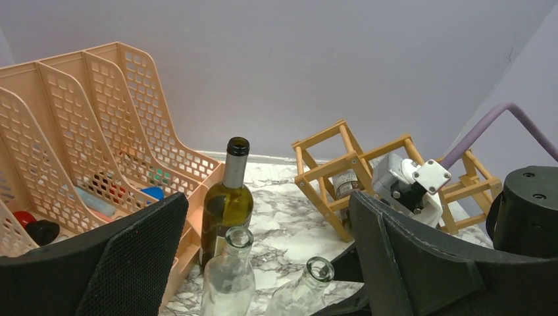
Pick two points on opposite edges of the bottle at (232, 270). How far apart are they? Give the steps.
Actual span ≈ 5.7 cm
Endpoints: (204, 270), (253, 270)
Span in pixels = 253 - 204 = 49 px
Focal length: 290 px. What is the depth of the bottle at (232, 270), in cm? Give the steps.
Distance from the camera = focal length × actual span / span in pixels = 290 × 5.7 / 49 = 33.7 cm
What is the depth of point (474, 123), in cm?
89.5
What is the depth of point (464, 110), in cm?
87.5
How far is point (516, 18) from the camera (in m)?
0.705
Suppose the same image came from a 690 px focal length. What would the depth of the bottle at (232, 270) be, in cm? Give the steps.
Distance from the camera = focal length × actual span / span in pixels = 690 × 5.7 / 49 = 80.3 cm
